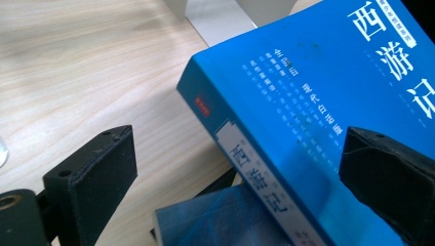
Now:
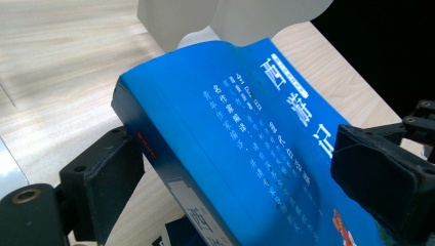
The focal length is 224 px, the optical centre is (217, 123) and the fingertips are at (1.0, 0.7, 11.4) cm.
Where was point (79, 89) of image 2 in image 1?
[73, 51]
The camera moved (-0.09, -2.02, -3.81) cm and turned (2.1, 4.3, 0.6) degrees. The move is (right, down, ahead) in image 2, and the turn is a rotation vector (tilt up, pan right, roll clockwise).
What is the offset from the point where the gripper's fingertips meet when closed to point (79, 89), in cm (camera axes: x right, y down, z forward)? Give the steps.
In image 1: (73, 51)
Lens distortion: small
Without the rotation = (73, 51) rotated by (-2.1, -4.3, -0.6) degrees = (49, 58)
Parallax in y = 58 − 89 = -31 px
Pixels from centre = 58 − 123 = -65 px
Depth = (focal length × move down − pixels from centre × move ahead) ÷ parallax = (224 × (-2.02) − (-65) × (-3.81)) ÷ (-31) = (-452.48 − 247.65) ÷ (-31) = -700.13 ÷ (-31) = 22.6 cm
Right of the camera ≈ -14.1 cm
Down from the camera ≈ -3.4 cm
From the fingertips = (right, down, depth) − fingertips = (-14.1, -3.4, 22.6) − (1.0, 0.7, 11.4) = (-15.1, -4.1, 11.2) cm
Would the fingertips close on that exact spot? no
